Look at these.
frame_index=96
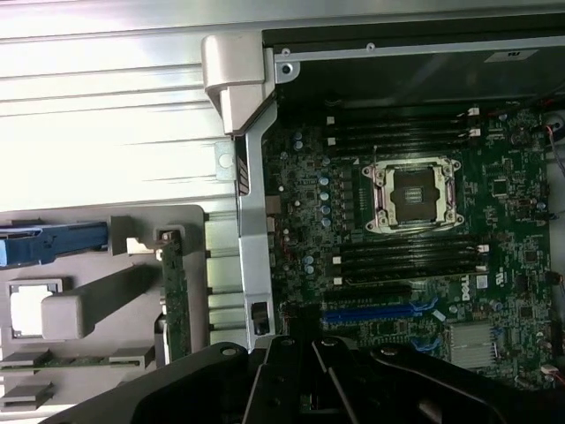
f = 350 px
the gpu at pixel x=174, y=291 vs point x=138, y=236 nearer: the gpu at pixel x=174, y=291
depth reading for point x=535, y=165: 0.355 metres
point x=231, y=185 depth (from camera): 0.370 metres
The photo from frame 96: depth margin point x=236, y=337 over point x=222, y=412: 0.275 metres
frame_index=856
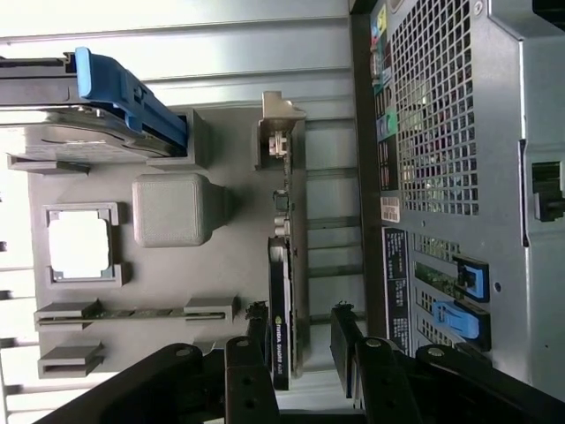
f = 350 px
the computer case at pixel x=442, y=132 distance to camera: 0.165 metres
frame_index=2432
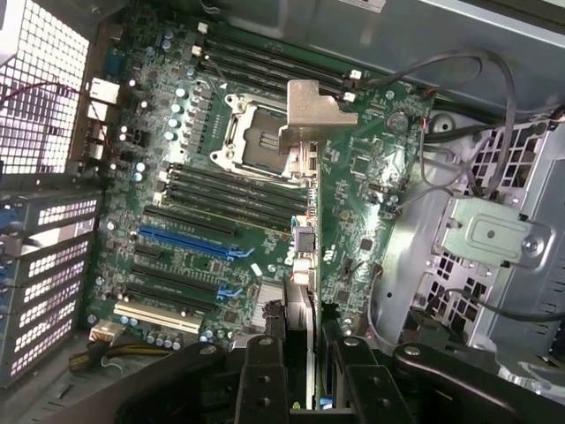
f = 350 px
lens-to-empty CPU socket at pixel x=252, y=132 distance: 0.331 metres
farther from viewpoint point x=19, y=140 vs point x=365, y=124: point x=365, y=124
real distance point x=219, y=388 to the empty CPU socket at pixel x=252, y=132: 0.268 metres
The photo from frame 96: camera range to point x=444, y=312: 0.358 metres
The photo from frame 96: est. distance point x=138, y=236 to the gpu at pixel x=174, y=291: 0.093 metres
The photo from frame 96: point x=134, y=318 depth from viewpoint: 0.366 metres
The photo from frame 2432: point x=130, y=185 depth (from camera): 0.336 metres
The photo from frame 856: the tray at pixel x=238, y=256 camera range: 0.277 metres
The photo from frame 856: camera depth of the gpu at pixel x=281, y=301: 0.204 metres
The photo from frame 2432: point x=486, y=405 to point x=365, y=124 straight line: 0.289 metres
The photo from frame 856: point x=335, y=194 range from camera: 0.282 metres
